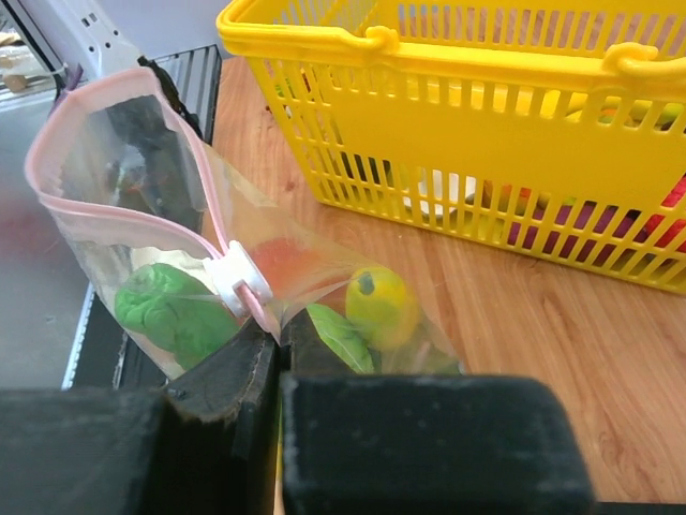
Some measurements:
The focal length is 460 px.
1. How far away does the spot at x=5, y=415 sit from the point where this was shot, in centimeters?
Close to 3.0 centimeters.
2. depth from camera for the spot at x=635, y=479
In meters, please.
Its depth is about 0.357 meters.
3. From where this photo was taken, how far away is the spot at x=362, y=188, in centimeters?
Somewhere near 48.4 centimeters.
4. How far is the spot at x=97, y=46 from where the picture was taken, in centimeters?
47.6 centimeters from the camera.
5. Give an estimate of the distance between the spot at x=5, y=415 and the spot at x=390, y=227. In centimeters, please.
I get 50.2 centimeters.
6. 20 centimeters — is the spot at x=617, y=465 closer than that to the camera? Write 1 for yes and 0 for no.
0
